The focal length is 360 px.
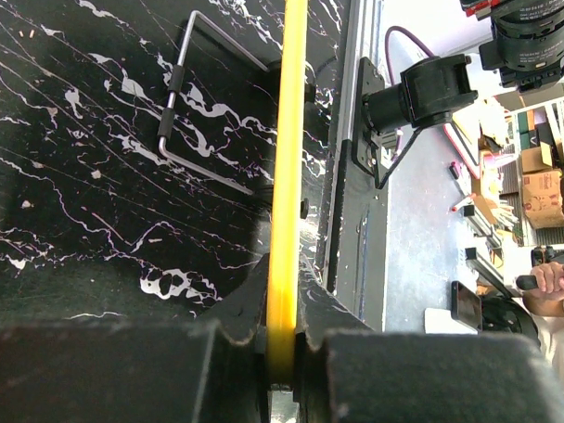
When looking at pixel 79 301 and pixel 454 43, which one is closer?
pixel 79 301

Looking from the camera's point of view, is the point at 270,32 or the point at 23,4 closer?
the point at 23,4

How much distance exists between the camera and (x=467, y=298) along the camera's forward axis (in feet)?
2.514

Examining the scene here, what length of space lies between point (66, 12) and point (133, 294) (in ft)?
0.693

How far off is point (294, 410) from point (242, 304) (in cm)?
32.7

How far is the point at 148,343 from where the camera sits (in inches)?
1.39

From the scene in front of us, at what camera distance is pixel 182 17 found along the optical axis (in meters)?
0.339

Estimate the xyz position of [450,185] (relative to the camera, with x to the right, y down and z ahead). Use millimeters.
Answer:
(391, -61, 833)

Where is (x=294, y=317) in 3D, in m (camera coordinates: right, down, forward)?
(0.003, 0.024, 0.081)

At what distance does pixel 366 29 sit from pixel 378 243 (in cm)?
36.8

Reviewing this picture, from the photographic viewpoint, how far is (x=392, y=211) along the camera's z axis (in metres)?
0.594

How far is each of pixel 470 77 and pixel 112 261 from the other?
0.485 meters

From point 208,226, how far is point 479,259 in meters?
0.745

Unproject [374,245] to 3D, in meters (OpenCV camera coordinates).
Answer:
(0.136, 0.050, 0.530)

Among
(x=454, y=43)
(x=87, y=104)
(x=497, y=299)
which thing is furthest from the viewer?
(x=497, y=299)

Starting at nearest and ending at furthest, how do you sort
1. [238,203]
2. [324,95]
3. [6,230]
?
[6,230]
[238,203]
[324,95]

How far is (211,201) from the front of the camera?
0.333 m

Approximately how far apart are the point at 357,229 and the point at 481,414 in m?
0.485

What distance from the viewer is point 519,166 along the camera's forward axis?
340.3 cm

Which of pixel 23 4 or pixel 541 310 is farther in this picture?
pixel 541 310

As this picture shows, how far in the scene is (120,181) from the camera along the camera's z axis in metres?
0.273

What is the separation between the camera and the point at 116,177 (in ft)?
0.891

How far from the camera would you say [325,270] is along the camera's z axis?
0.447 meters
